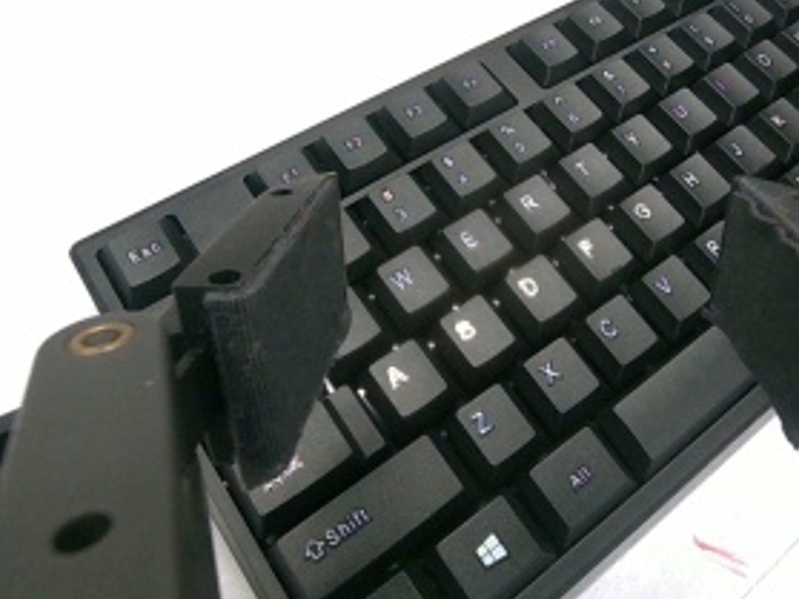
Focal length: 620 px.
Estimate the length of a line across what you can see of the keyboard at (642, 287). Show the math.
True span ~ 13.2 cm
Edges: (518, 30), (723, 453)
Span in the image = sqrt((723 - 518)**2 + (453 - 30)**2) = 470 px
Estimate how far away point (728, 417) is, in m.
0.145
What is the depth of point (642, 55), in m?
0.185
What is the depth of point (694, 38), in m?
0.191
